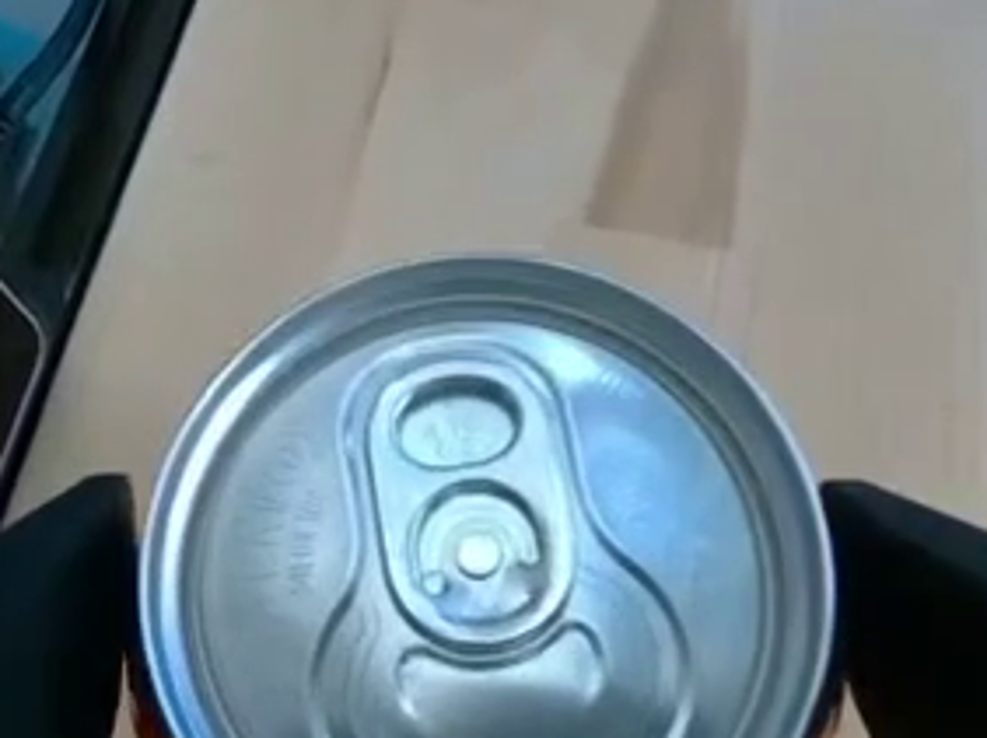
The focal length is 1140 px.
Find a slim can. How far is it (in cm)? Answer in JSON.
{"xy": [488, 683], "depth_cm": 8.8}
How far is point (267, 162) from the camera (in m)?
0.254
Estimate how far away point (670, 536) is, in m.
0.093
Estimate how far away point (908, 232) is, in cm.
23.7
